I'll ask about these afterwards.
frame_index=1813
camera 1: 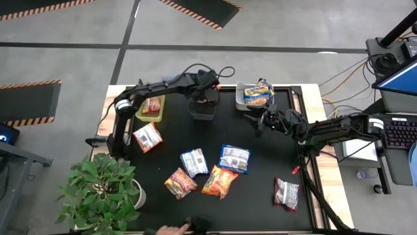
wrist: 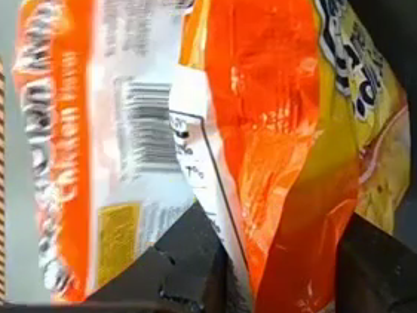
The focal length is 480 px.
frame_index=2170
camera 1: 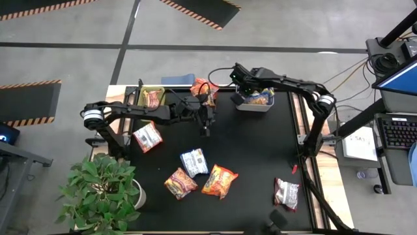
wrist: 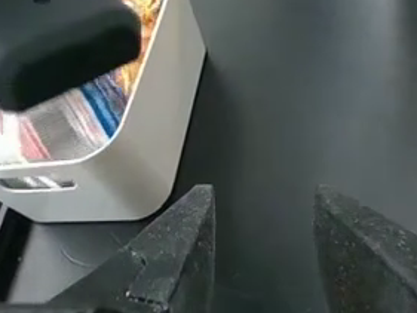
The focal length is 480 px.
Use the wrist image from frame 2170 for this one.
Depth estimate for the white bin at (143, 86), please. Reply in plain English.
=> 29.3 cm, roughly.
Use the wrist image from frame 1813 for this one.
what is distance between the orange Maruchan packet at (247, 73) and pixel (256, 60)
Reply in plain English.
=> About 0.3 cm.
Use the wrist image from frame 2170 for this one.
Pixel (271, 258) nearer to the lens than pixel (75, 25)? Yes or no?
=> No.
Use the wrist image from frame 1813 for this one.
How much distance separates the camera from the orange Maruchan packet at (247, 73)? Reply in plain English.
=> Approximately 7.5 cm.
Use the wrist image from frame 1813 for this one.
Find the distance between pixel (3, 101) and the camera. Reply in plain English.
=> It's 176.9 cm away.
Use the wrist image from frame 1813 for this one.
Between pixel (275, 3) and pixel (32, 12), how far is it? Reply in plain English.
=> 7.2 cm
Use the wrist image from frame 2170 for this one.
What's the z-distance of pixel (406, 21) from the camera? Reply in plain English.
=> I'd say 34.2 cm.
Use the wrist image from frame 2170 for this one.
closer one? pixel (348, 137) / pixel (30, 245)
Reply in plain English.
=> I'd say pixel (348, 137).
